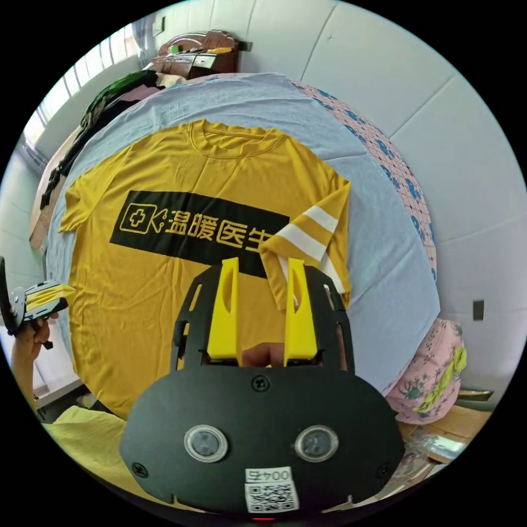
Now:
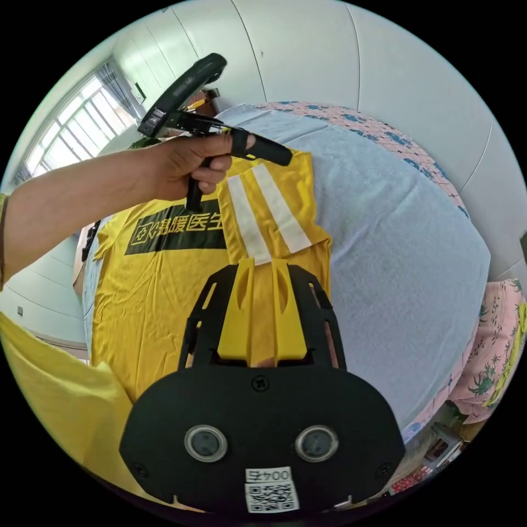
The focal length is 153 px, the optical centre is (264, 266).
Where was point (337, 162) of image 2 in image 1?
[368, 207]
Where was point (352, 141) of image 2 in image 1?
[381, 185]
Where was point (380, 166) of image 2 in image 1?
[395, 222]
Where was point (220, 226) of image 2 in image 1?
[261, 250]
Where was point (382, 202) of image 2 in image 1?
[387, 262]
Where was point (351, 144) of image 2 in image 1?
[380, 188]
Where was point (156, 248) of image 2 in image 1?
[167, 251]
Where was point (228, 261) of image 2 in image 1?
[271, 294]
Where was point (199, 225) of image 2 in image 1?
[234, 240]
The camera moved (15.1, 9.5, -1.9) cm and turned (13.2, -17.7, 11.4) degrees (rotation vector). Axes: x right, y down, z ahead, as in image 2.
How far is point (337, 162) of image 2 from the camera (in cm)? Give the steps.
Match in image 1: (368, 207)
Lens distortion: too large to triangulate
Depth by eye ≈ 26.9 cm
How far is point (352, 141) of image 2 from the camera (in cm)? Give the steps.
Match in image 1: (381, 185)
Lens distortion: too large to triangulate
Depth by eye ≈ 29.2 cm
